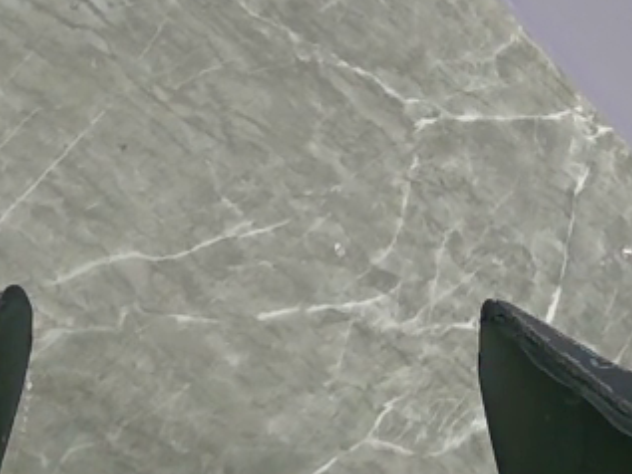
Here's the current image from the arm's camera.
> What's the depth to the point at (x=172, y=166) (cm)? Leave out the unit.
38.6
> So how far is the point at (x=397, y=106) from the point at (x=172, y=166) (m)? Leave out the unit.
0.166
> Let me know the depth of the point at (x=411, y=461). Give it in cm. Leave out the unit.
40.9
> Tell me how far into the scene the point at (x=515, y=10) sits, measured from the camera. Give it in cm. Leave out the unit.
58.8
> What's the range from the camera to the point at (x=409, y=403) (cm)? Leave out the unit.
42.0
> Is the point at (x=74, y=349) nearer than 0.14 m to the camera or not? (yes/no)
no
